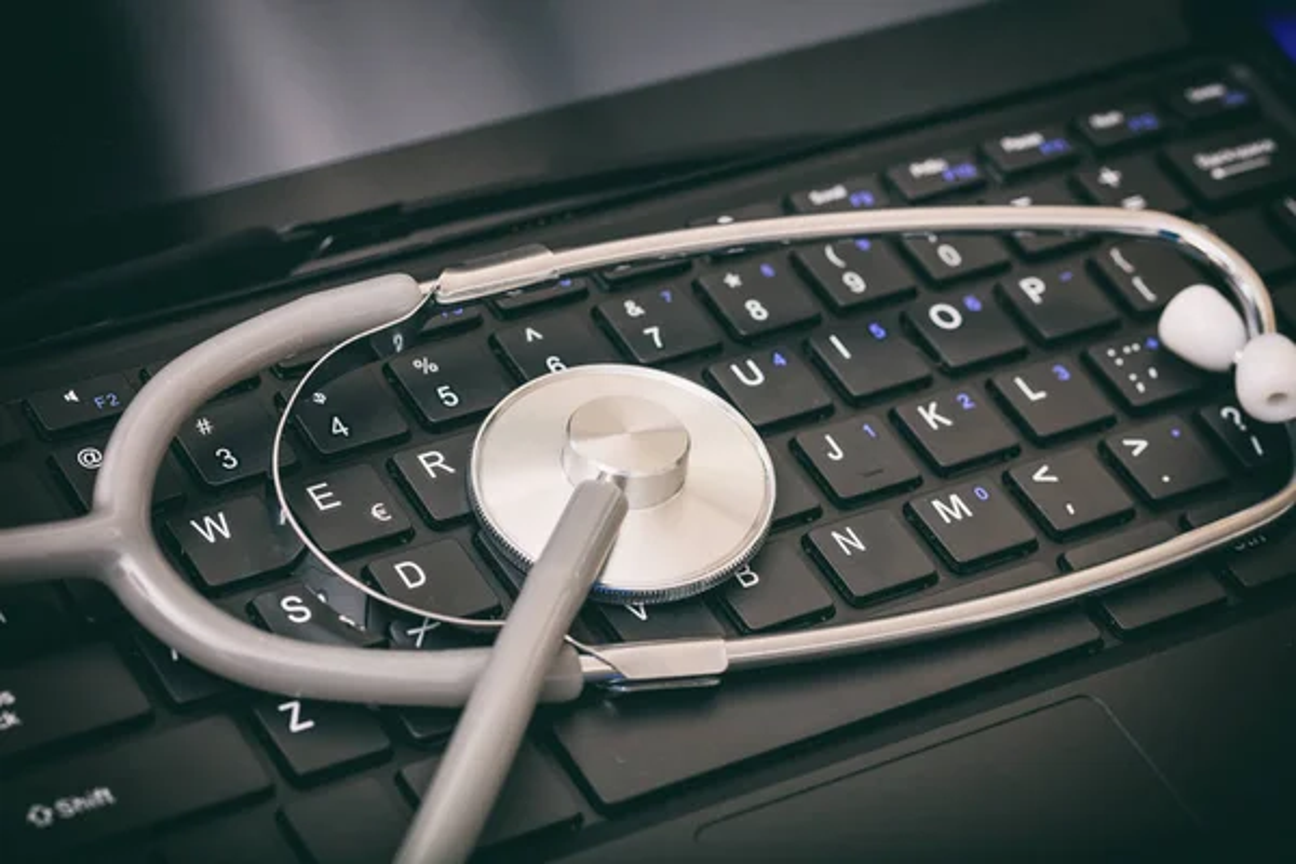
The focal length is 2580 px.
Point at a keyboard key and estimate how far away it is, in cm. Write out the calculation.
Pixel: (793, 705)
Edge pixels: (573, 761), (1096, 631)
Size in pixels = sqrt((1096 - 573)**2 + (761 - 631)**2) = 539 px
Real size ~ 7.8 cm
Distance = focal length * real size / size in pixels = 2580 * 7.8 / 539 = 37.3 cm
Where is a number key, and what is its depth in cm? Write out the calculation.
Pixel: (856, 273)
Edge pixels: (793, 260), (914, 284)
Size in pixels = sqrt((914 - 793)**2 + (284 - 260)**2) = 123 px
Real size ~ 2.1 cm
Distance = focal length * real size / size in pixels = 2580 * 2.1 / 123 = 44.0 cm
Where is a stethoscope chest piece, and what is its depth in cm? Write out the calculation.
Pixel: (638, 454)
Edge pixels: (476, 441), (772, 513)
Size in pixels = sqrt((772 - 476)**2 + (513 - 441)**2) = 305 px
Real size ~ 4.6 cm
Distance = focal length * real size / size in pixels = 2580 * 4.6 / 305 = 38.9 cm
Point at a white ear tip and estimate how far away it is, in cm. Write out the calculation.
Pixel: (1202, 329)
Edge pixels: (1171, 299), (1234, 357)
Size in pixels = sqrt((1234 - 1171)**2 + (357 - 299)**2) = 86 px
Real size ~ 1.4 cm
Distance = focal length * real size / size in pixels = 2580 * 1.4 / 86 = 42.0 cm
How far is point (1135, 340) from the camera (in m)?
0.429
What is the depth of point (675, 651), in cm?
36.7
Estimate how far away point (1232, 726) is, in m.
0.388
